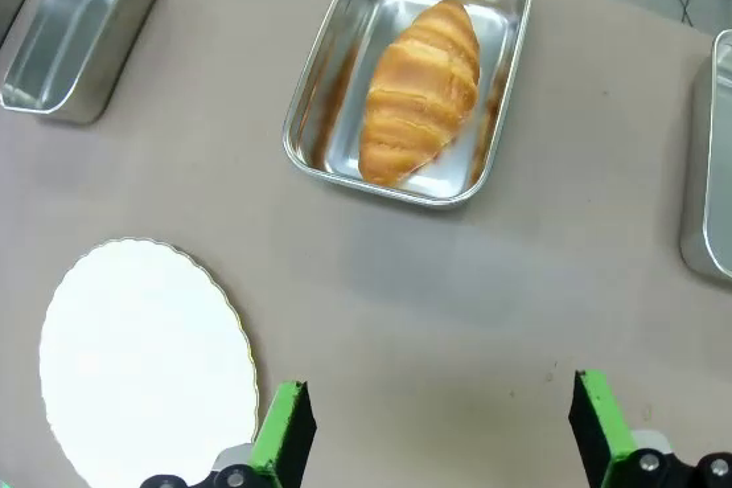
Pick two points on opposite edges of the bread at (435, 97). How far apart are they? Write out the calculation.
Physical size ≈ 7.0 cm
Edges: (372, 80), (474, 108)
Apparent size = √((474 - 372)² + (108 - 80)²) = 106 px
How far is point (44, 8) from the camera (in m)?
0.324
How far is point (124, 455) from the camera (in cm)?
30.8
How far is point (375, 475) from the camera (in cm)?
30.5
